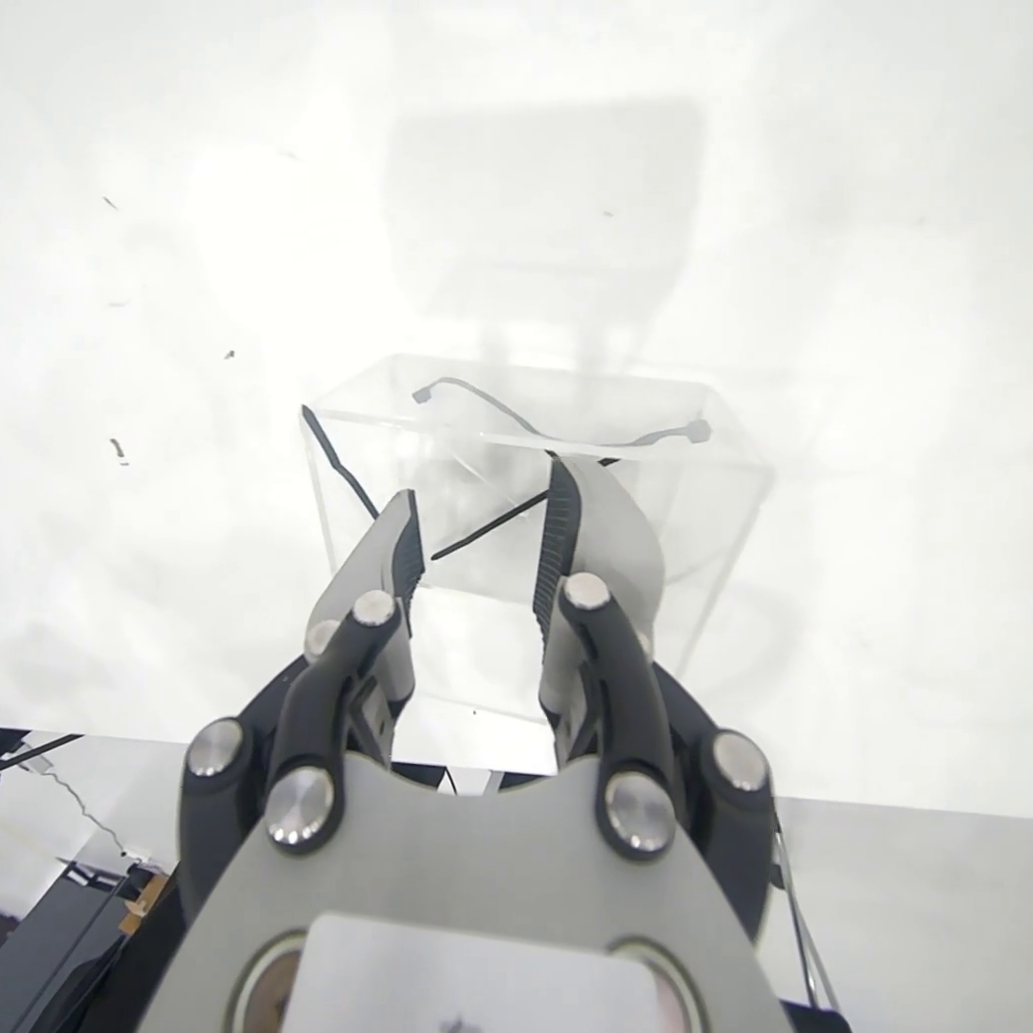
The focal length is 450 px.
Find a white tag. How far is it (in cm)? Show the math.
Pixel: (376, 984)
Endpoints: (295, 982), (653, 982)
Size in pixels = 653 - 295 = 358 px
Physical size ≈ 3.6 cm
Depth = focal length × physical size / size in pixels = 450 × 3.6 / 358 = 4.5 cm
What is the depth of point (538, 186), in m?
0.10
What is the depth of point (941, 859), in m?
1.19
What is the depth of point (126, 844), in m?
3.27
